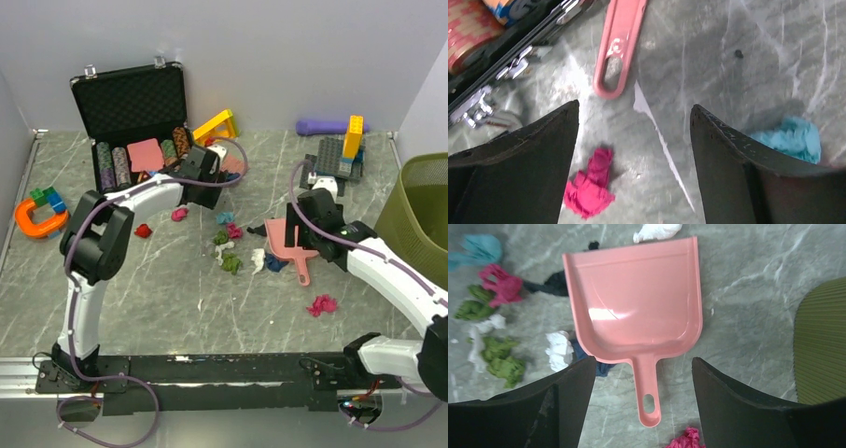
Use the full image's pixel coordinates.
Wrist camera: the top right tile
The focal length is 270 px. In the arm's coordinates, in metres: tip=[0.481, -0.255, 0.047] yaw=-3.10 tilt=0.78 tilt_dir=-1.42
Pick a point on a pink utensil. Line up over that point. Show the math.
Pink utensil: at (621, 32)
Spot straight below the gripper: (641, 98)
Offset right in the image ≈ -0.011 m
Offset up in the image ≈ 0.044 m
Image right, in the arm's axes = (cos(yaw), sin(yaw)) = (cos(-3.10), sin(-3.10)) = (-0.999, -0.042)
Image up, in the arm's axes = (-sin(yaw), cos(yaw)) = (0.042, -0.999)
Move = offset right * image right + offset up * image up = -0.011 * (-0.999, -0.042) + 0.044 * (0.042, -0.999) = (0.013, -0.043) m
Target = tip + move = (0.481, -0.255) + (0.013, -0.043) = (0.494, -0.298) m
Distance to move = sqrt(0.013^2 + (-0.043)^2) = 0.045 m
Lined up to begin with (within 0.02 m)? 0.045 >= 0.02, so no
